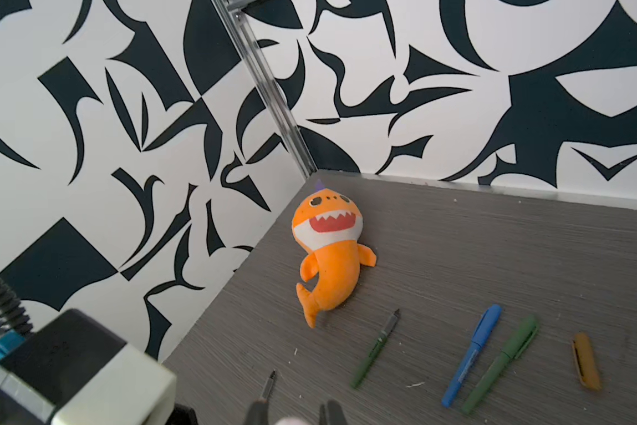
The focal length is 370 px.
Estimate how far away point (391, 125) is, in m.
0.720
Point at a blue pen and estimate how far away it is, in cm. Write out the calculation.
Pixel: (489, 320)
Edges: (442, 405), (497, 305)
Span in pixels = sqrt((497 - 442)^2 + (405 - 305)^2) = 114 px
True span: about 13.8 cm
Depth = focal length * true span / span in pixels = 370 * 13.8 / 114 = 44.8 cm
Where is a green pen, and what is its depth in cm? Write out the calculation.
Pixel: (525, 332)
Edges: (466, 414), (535, 318)
Span in pixels = sqrt((535 - 466)^2 + (414 - 318)^2) = 118 px
True span: about 13.7 cm
Depth = focal length * true span / span in pixels = 370 * 13.7 / 118 = 43.0 cm
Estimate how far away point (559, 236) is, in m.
0.517
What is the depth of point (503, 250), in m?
0.540
